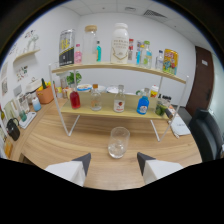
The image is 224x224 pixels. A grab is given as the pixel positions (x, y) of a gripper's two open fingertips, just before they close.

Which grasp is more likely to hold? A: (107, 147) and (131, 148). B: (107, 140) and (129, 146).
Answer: B

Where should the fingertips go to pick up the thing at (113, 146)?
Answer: [[107, 137], [131, 141]]

